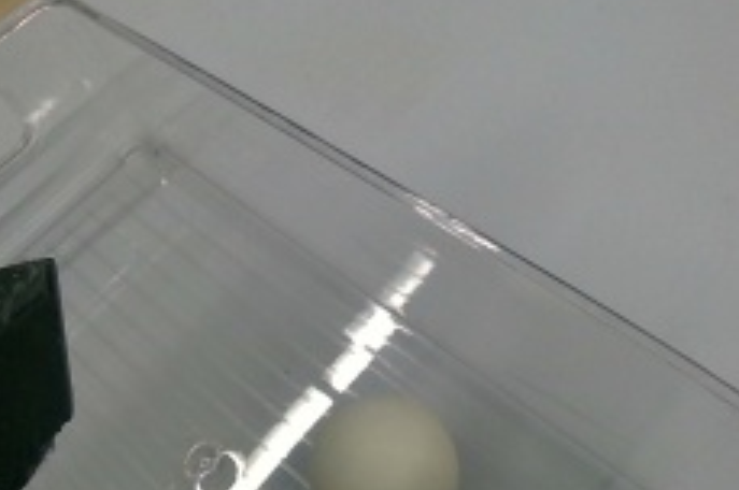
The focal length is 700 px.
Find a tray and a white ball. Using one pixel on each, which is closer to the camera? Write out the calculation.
Tray: at (279, 291), depth ~ 25.1 cm
White ball: at (385, 459), depth ~ 17.9 cm
Depths: 17.9 < 25.1
Answer: white ball
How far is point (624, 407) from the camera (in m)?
0.212
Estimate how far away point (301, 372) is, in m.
0.234
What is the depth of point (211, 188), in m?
0.281
